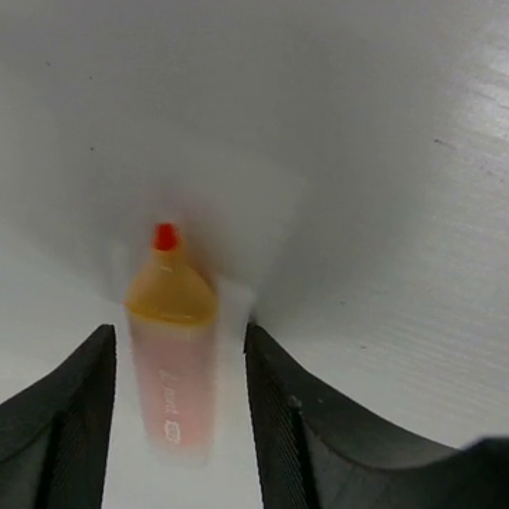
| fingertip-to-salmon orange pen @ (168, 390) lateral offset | 0.3cm left |
